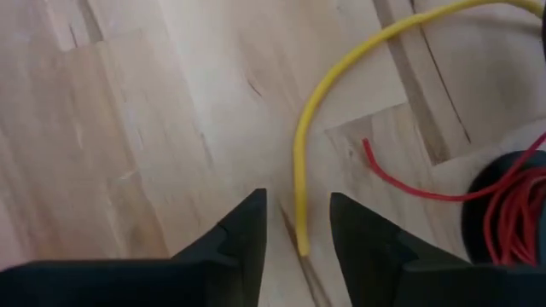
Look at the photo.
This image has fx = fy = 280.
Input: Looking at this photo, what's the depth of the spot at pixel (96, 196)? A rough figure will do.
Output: Approximately 11 centimeters.
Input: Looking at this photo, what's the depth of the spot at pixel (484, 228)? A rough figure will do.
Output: Approximately 12 centimeters.
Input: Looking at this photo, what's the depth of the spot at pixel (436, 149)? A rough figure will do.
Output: Approximately 12 centimeters.
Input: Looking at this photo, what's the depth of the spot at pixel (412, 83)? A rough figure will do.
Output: Approximately 12 centimeters.
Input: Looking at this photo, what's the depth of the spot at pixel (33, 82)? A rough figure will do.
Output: Approximately 11 centimeters.
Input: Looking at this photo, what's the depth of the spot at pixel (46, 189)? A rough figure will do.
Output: Approximately 11 centimeters.
